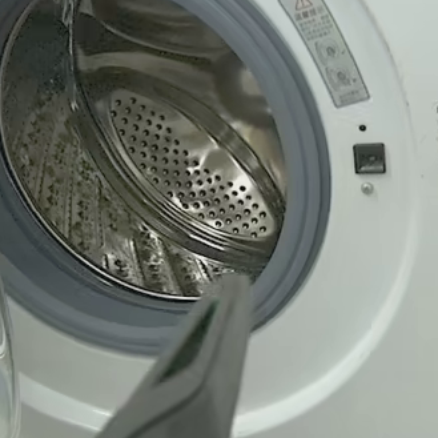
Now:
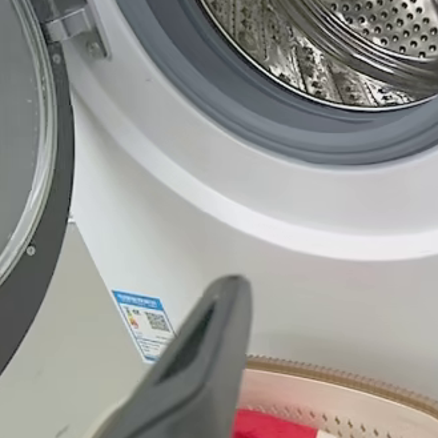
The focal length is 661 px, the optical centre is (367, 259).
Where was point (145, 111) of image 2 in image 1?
out of view
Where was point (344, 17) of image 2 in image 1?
[179, 203]
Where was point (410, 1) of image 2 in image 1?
[240, 190]
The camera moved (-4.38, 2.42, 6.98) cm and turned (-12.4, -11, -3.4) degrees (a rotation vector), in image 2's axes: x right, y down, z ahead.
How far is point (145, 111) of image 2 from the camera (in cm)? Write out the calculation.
Same point in image 1: out of view, so can't triangulate
Depth by eye ≈ 57.8 cm
